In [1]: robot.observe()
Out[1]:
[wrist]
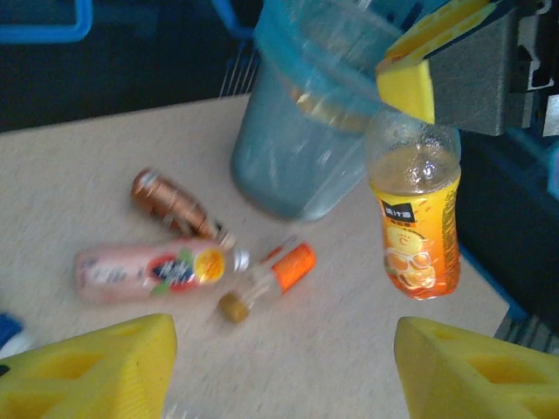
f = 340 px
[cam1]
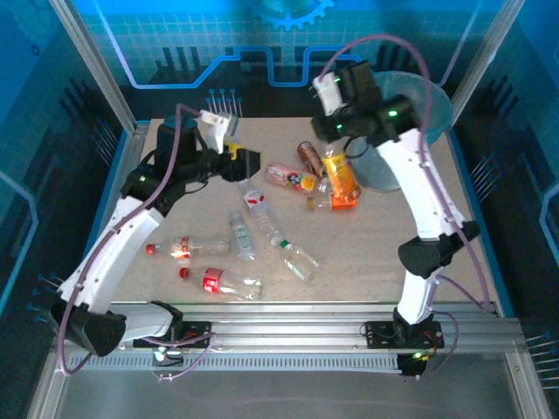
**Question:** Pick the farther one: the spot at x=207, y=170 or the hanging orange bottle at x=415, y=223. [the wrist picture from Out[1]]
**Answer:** The spot at x=207, y=170, I'd say.

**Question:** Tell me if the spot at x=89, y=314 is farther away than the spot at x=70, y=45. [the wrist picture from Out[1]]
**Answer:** No

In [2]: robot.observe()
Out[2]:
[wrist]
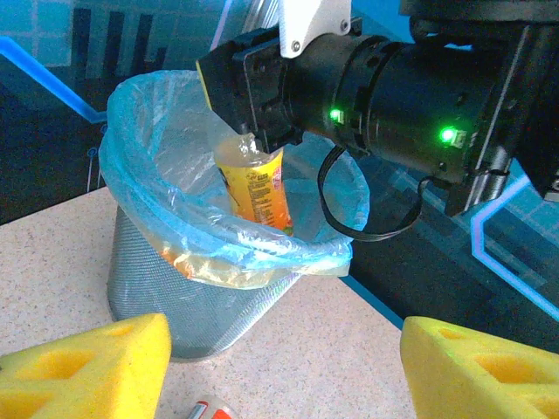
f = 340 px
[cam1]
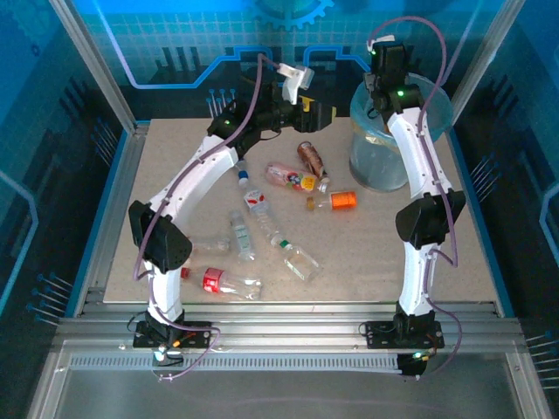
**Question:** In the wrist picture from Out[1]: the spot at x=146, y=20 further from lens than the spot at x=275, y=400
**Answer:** Yes

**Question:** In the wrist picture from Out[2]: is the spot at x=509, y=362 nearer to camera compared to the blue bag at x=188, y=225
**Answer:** Yes

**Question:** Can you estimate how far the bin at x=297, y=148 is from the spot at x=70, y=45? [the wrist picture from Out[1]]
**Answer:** roughly 34.0 cm

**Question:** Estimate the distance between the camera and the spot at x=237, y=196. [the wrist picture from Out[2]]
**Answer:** About 30.5 cm from the camera.

